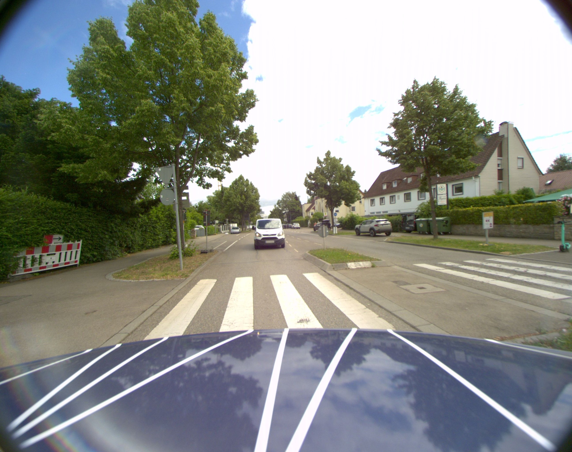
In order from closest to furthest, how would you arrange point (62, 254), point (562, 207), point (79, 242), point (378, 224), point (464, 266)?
point (464, 266) < point (62, 254) < point (79, 242) < point (562, 207) < point (378, 224)

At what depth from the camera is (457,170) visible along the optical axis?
11201 millimetres

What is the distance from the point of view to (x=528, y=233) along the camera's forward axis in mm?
11684

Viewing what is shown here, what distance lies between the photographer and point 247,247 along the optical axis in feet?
49.2

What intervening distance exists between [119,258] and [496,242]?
68.2 feet

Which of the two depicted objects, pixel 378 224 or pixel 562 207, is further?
pixel 378 224

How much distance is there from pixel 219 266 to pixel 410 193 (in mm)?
33736

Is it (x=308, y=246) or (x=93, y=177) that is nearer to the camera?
(x=93, y=177)

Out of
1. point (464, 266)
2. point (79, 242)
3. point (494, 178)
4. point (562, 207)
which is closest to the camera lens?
point (464, 266)

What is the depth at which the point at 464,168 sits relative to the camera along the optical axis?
35.4 ft

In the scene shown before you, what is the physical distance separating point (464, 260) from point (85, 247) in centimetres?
1519

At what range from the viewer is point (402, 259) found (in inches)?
325

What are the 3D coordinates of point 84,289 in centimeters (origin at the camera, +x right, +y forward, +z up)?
(-556, 551, -169)

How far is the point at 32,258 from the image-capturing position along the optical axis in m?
6.54

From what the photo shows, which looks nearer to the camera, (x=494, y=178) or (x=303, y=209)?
(x=494, y=178)

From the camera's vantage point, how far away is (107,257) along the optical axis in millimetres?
9516

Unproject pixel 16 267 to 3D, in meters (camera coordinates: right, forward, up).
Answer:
(-8.04, 5.97, -1.16)

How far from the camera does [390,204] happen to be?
119 feet

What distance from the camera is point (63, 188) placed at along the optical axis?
7859mm

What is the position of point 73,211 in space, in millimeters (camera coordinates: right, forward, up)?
(-8695, 8181, 657)

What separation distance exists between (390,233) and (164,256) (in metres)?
18.0

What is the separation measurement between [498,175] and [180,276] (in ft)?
114

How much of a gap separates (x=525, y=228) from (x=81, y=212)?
2282cm
